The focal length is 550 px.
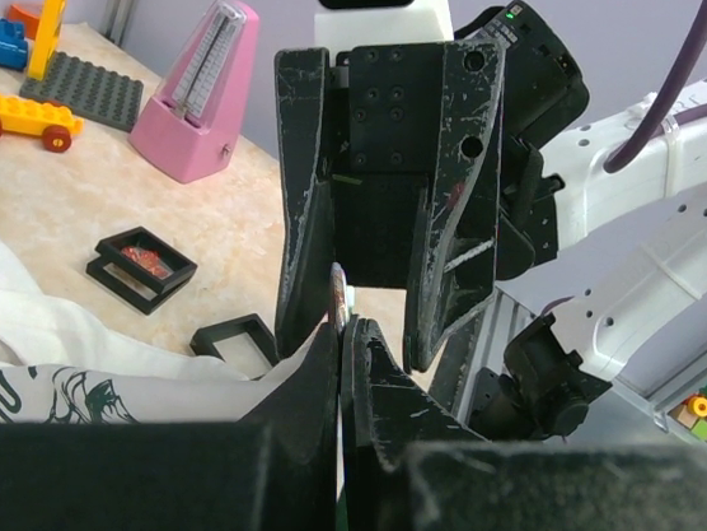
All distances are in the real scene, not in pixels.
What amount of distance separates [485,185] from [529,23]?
4.48 inches

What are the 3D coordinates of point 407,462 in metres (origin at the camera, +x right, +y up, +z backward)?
(0.004, -0.013, -0.037)

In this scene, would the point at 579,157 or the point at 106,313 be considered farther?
the point at 106,313

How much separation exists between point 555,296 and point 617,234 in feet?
0.421

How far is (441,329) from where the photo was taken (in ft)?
0.632

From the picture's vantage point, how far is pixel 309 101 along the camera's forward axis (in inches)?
8.29

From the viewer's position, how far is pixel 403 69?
214mm

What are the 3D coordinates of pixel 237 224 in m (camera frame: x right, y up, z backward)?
(-0.137, 0.048, -0.649)

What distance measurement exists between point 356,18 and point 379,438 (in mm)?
195

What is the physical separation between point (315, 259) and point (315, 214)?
16 millimetres

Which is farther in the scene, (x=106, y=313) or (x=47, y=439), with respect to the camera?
(x=106, y=313)

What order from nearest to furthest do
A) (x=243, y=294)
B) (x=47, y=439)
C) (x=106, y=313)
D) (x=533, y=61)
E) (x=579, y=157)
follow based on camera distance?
(x=47, y=439) → (x=533, y=61) → (x=579, y=157) → (x=106, y=313) → (x=243, y=294)

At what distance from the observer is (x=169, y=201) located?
0.619 m

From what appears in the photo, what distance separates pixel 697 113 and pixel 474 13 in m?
0.445

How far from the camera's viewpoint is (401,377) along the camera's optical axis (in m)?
0.104

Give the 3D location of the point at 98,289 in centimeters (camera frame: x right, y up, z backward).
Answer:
(-22.2, -2.1, -47.7)

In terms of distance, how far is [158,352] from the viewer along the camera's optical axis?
45.8cm

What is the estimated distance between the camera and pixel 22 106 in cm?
56.2

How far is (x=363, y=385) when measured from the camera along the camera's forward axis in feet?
0.326

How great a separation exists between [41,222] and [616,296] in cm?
51.5

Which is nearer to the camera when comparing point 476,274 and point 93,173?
point 476,274

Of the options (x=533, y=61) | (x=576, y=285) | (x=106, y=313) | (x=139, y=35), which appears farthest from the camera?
(x=139, y=35)

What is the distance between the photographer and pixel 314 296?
0.193 meters
